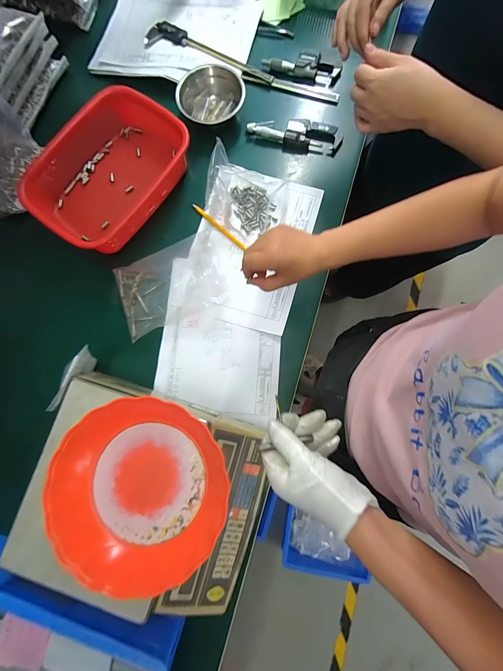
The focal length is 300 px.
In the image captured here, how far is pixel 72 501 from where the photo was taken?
0.370m

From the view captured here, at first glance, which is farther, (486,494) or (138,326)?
(138,326)

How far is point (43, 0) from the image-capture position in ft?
1.923

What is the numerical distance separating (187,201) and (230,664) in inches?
57.86

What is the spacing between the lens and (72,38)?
596 millimetres

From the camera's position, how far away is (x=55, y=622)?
1.222 feet

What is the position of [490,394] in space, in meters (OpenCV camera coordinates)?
(0.148, 0.036, 0.189)

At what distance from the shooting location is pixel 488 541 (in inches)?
7.14

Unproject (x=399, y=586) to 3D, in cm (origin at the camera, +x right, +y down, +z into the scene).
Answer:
(11.7, 19.8, 24.0)

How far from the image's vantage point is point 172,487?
38.7 centimetres

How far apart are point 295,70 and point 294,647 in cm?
181.2

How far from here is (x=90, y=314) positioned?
70.8cm

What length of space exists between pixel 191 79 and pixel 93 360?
544 millimetres

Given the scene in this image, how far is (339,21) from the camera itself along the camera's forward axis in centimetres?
40.9

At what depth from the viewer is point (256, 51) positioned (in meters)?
0.631

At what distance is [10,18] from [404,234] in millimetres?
747

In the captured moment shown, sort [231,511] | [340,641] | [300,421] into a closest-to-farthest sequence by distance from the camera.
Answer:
[300,421] < [231,511] < [340,641]

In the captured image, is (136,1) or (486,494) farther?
(136,1)

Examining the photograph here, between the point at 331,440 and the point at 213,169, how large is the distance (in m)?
0.445

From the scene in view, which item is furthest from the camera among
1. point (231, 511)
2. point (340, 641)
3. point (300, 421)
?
point (340, 641)

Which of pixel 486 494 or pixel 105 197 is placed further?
pixel 105 197

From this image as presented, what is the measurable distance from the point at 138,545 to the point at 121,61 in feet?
2.733

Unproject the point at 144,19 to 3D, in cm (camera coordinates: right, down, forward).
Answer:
(-21.5, -63.3, 60.9)
